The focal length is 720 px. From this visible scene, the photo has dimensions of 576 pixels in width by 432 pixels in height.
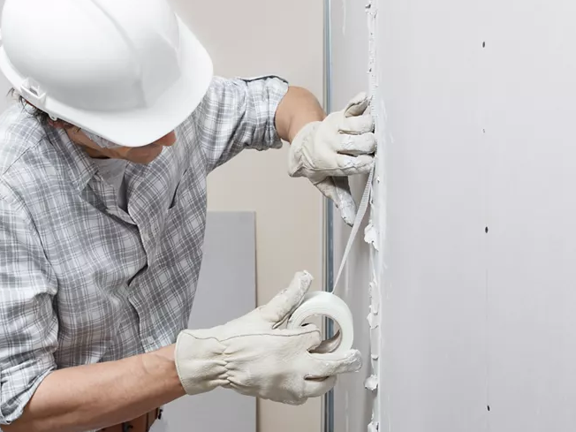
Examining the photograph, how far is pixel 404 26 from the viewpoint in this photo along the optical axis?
110 centimetres

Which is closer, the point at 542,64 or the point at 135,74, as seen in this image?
the point at 542,64

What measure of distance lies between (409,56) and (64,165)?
69 centimetres

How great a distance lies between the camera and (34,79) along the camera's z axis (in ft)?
4.10

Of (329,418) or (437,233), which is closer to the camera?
(437,233)

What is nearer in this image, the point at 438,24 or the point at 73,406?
the point at 438,24

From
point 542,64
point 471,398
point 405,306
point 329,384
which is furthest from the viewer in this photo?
point 329,384

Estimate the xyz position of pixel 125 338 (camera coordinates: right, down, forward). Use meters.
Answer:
(-0.34, 0.26, 1.59)

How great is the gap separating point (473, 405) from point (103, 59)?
0.78m

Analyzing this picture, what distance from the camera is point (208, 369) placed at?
134 centimetres

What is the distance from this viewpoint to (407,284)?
3.73 feet

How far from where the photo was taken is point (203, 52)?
4.76 ft

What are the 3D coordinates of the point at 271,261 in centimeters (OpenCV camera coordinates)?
(-6, 17, 281)

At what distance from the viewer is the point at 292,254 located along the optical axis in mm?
2806

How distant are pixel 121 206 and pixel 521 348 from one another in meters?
1.01

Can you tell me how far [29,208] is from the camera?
1.35 meters

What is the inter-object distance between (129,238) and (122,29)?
18.3 inches

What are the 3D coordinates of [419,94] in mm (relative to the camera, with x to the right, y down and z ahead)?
(191, -177, 1029)

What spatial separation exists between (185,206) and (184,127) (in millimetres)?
180

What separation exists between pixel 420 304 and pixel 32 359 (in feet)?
2.37

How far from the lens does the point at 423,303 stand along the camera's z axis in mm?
1058

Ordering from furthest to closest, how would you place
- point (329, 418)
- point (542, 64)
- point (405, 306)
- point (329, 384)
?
1. point (329, 418)
2. point (329, 384)
3. point (405, 306)
4. point (542, 64)

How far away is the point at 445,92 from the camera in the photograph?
905mm
